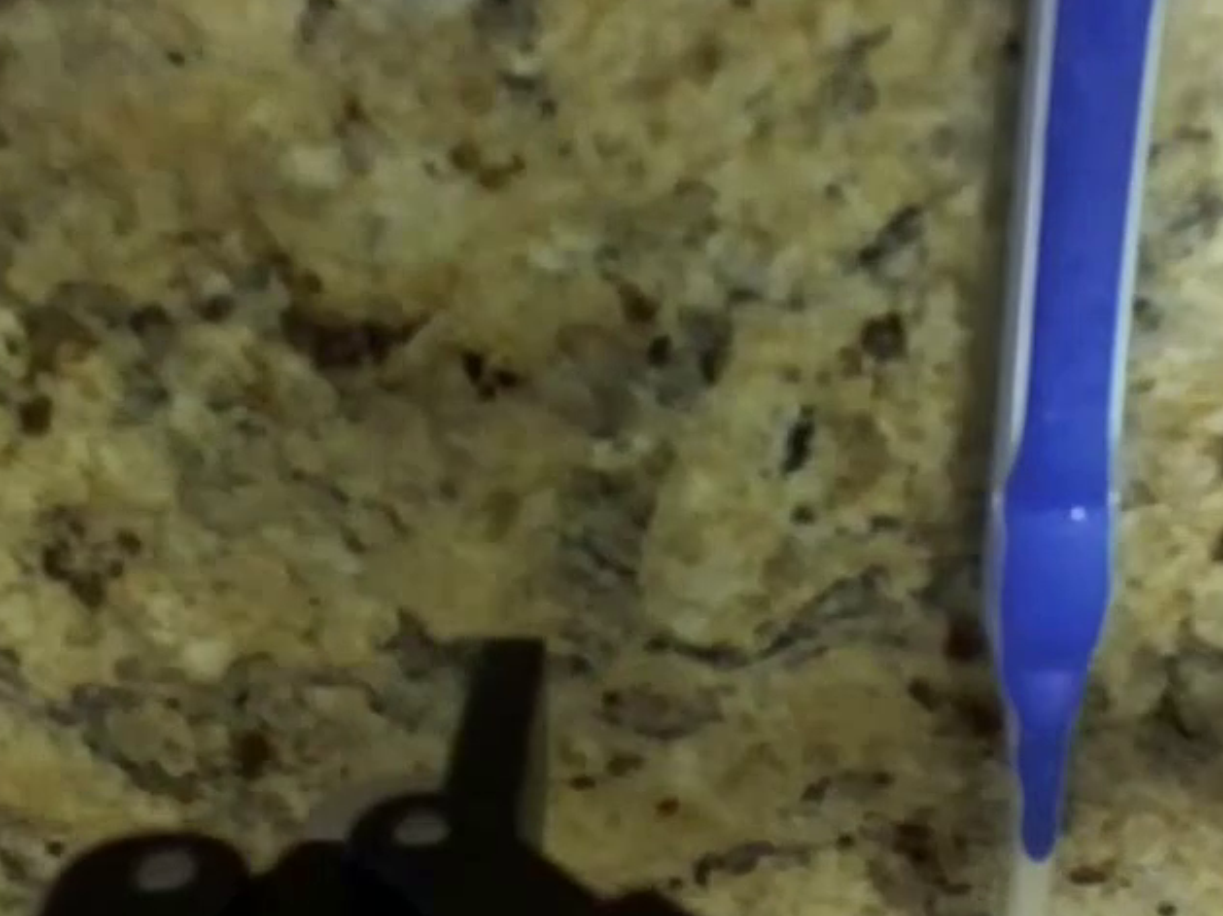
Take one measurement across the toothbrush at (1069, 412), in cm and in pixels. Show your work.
True size ≈ 1.2 cm
Edge pixels: (1001, 406), (1121, 417)
Size in the image = √((1121 - 1001)² + (417 - 406)²) = 121 px
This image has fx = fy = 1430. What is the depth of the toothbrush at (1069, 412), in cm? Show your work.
Distance = focal length × true size / size in the image = 1430 × 1.2 / 121 = 14.2 cm
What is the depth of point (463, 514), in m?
0.160
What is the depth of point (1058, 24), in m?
0.127
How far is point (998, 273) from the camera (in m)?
0.144
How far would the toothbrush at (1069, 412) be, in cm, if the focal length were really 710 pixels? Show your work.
Distance = focal length × true size / size in the image = 710 × 1.2 / 121 = 7.0 cm
